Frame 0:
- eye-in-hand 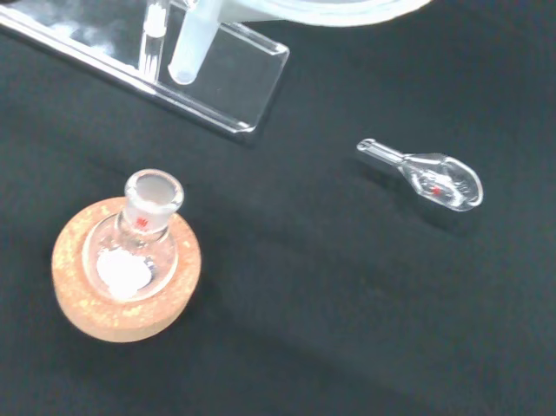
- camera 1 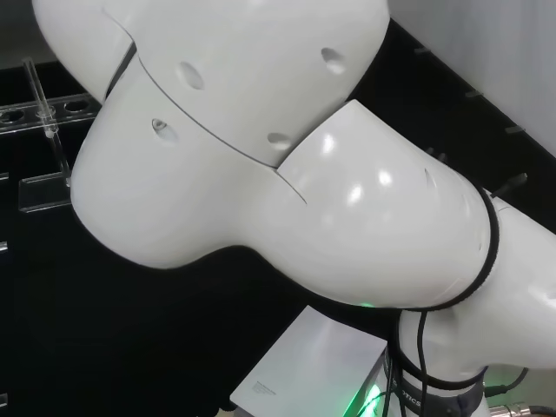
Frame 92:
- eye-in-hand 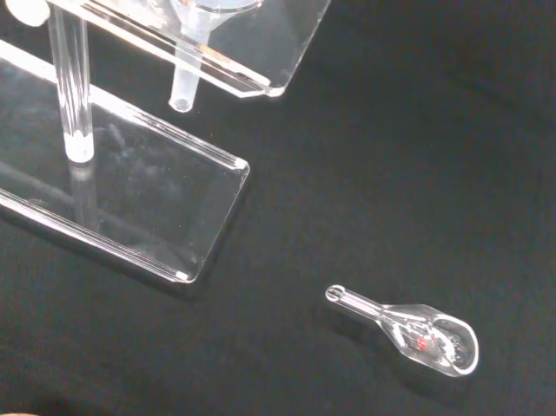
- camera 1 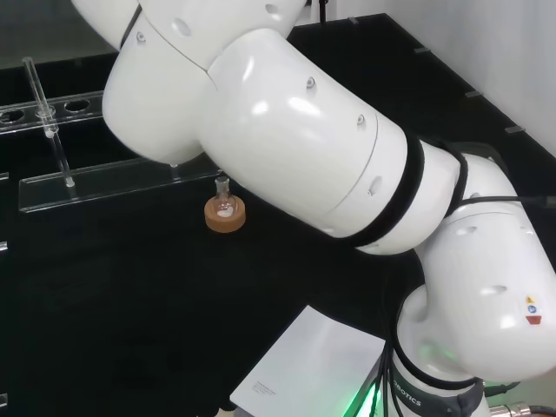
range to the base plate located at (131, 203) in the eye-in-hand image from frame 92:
13 inches
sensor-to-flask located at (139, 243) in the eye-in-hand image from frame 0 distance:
11 inches
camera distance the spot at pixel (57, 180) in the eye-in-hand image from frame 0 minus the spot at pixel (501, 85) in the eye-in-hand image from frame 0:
-7 inches
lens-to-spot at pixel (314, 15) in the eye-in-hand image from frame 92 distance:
7 inches
